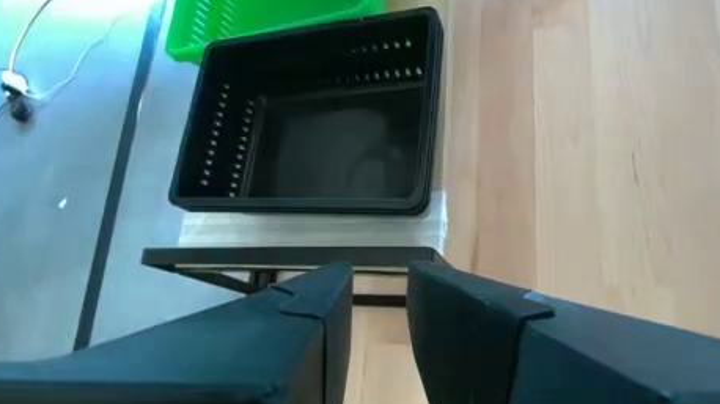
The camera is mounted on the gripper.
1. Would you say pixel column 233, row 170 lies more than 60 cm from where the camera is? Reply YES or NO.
NO
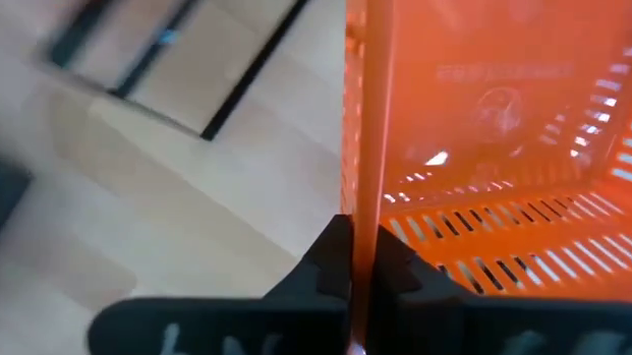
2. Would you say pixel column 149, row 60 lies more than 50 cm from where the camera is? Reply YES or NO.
NO
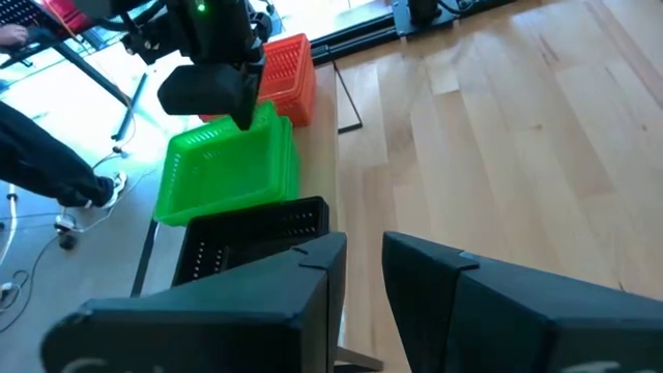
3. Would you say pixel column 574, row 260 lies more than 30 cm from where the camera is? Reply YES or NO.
YES
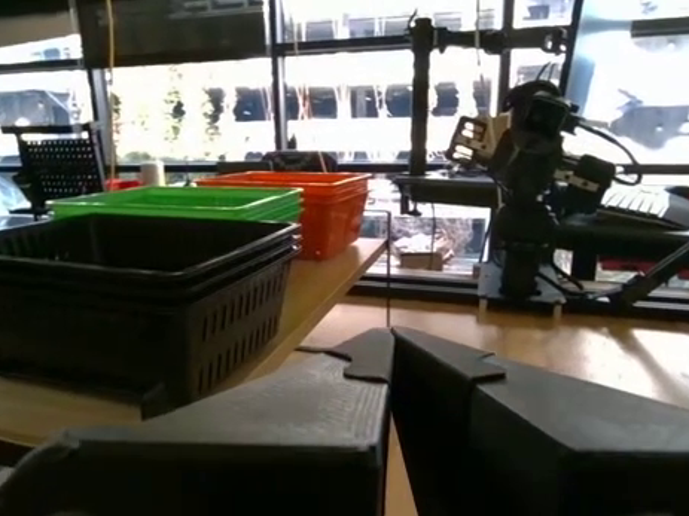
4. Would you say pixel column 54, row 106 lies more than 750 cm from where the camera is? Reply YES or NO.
NO
